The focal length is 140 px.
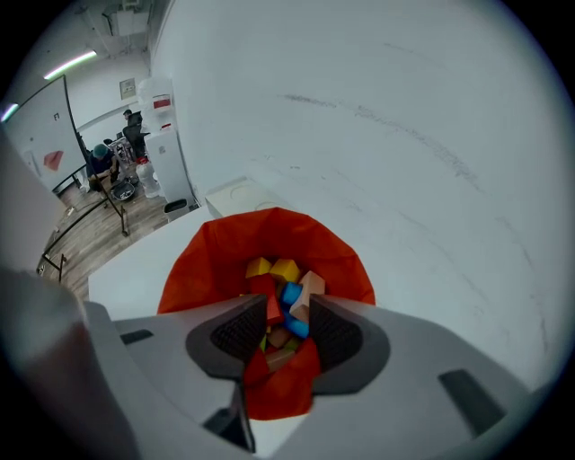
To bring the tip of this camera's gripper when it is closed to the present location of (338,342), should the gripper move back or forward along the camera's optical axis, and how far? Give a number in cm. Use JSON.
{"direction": "back", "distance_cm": 3.8}

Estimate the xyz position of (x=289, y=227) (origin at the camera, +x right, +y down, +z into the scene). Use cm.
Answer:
(0.3, -0.1, 14.8)

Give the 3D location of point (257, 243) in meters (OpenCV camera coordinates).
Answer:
(-0.035, 0.018, 0.157)

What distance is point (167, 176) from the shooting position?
0.95 meters

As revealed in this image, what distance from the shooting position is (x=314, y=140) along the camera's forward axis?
0.641 ft

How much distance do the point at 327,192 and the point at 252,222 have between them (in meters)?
0.15

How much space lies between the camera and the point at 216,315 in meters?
0.07

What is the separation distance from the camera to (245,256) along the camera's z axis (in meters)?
0.16

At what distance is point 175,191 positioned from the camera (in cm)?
109.8

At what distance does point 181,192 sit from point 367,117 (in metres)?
1.57

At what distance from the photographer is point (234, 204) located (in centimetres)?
31.0

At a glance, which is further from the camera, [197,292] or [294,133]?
[294,133]

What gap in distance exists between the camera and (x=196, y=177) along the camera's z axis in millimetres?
862

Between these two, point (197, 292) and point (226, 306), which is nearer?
point (226, 306)

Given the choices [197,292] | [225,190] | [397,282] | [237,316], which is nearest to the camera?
[237,316]

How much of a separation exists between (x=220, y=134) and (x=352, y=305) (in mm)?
551

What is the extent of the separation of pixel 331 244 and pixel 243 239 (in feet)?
0.30

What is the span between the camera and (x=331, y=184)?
0.704 feet

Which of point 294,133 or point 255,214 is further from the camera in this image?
point 294,133

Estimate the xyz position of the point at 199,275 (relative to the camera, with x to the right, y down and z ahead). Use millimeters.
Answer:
(-79, 42, 108)

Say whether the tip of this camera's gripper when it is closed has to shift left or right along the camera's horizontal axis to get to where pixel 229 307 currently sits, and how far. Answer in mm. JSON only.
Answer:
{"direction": "left", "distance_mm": 32}

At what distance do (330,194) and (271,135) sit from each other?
173 millimetres

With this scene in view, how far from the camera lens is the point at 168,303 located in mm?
82

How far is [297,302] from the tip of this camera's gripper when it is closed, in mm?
59

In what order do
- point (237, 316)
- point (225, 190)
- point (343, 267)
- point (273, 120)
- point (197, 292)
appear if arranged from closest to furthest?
1. point (237, 316)
2. point (197, 292)
3. point (343, 267)
4. point (273, 120)
5. point (225, 190)

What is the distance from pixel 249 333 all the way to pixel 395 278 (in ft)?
0.84

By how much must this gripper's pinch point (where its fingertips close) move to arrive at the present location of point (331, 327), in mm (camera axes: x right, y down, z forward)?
(37, 14, -28)
